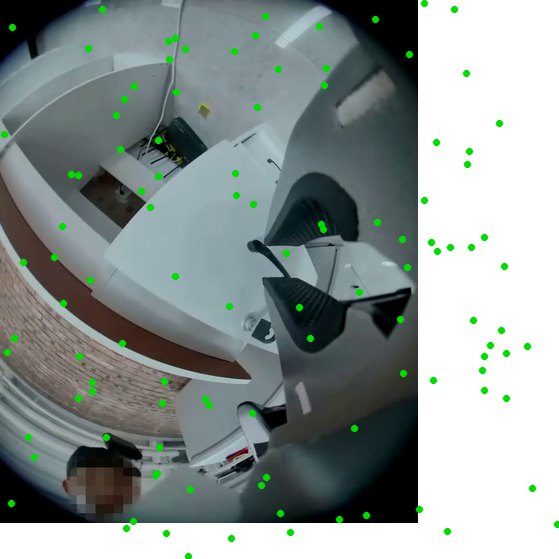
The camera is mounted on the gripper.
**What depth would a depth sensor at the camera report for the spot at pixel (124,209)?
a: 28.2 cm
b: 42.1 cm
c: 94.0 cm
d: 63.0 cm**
d

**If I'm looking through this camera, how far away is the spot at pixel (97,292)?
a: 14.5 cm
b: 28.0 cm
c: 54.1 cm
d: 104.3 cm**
a

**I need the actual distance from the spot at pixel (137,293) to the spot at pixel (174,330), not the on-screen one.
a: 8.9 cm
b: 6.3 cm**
a

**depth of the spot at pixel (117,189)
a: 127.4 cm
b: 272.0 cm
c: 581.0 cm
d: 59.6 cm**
d

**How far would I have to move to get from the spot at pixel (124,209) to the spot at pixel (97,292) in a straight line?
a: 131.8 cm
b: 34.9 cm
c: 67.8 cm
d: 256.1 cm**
c

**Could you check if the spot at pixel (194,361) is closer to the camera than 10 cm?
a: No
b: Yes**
a

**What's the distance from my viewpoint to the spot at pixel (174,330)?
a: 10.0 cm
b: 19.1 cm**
b

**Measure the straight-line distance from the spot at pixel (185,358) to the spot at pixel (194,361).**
2.1 cm

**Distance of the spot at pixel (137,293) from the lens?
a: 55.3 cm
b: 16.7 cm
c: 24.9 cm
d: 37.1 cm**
b

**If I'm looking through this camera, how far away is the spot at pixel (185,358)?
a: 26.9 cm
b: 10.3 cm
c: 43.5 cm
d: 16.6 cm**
d

